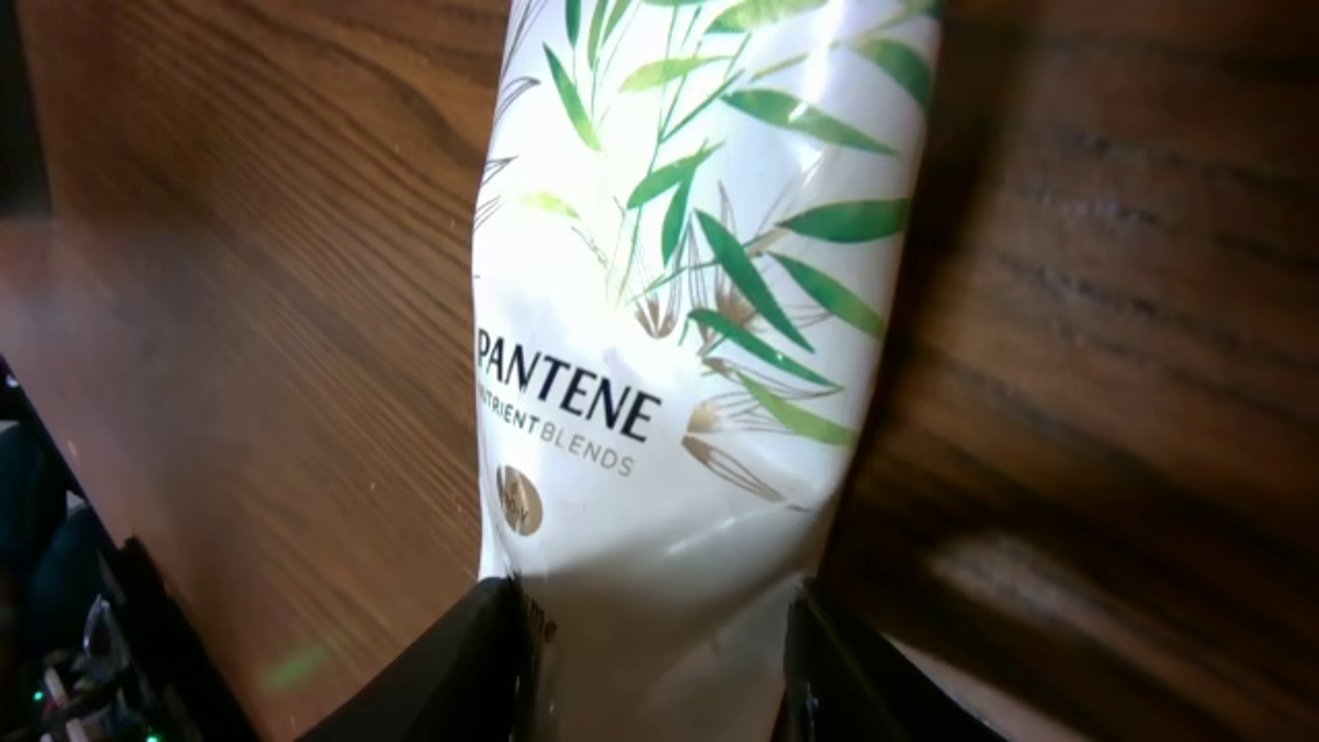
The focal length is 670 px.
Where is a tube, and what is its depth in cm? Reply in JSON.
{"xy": [697, 178], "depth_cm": 7.1}
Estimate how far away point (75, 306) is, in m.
0.382
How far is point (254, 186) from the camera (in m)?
0.192
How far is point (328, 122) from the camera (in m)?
0.157
